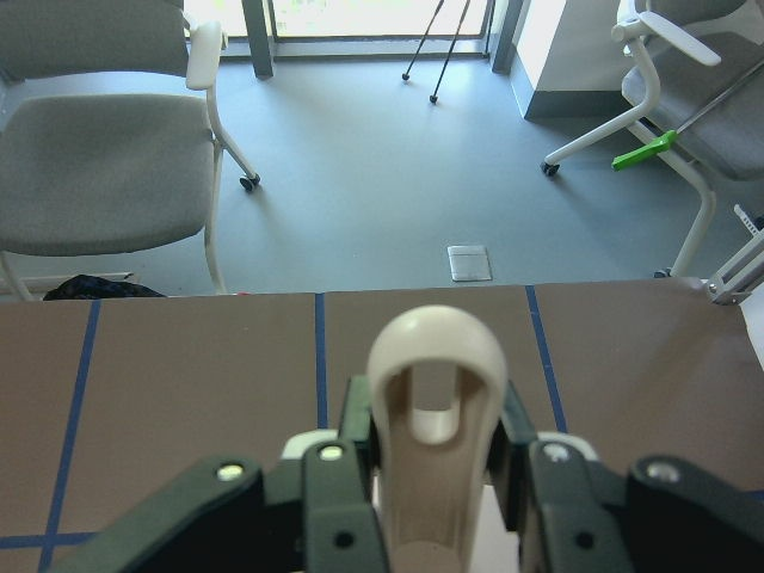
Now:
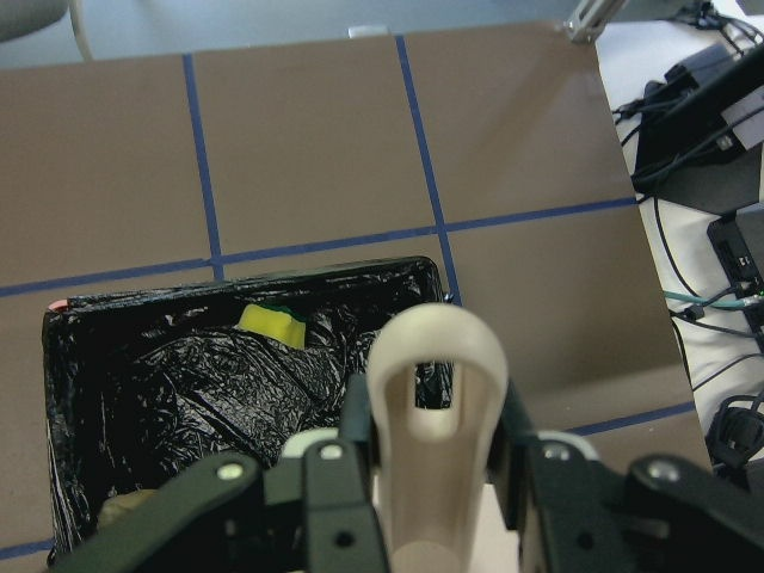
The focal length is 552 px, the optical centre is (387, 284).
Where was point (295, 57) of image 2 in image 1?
[423, 302]
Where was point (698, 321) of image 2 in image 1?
out of view
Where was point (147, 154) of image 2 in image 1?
[264, 390]
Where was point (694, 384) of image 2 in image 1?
out of view
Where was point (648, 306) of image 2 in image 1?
out of view
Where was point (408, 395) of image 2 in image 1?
on the gripper
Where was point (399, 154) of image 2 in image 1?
[530, 412]
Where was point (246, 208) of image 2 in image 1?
hidden
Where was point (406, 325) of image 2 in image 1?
moved
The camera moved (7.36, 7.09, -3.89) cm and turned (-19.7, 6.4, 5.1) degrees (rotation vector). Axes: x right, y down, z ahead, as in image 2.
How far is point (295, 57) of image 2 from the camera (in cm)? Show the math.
In image 1: (423, 302)
Lens distortion: small
Corrected for the turn = (423, 302) rotated by (19.7, -6.4, -5.1) degrees = (354, 106)
Shift in x = 354 − 295 = 59 px
Pixels from centre = 354 − 387 = -33 px
Depth = (focal length × move right − pixels from centre × move ahead) / shift = (552 × 7.36 − (-33) × (-3.89)) / 59 = (4062.72 − 128.37) / 59 = 3934.35 / 59 = 66.7 cm
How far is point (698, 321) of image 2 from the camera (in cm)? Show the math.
In image 1: out of view, so can't triangulate
Estimated depth ≈ 69.1 cm
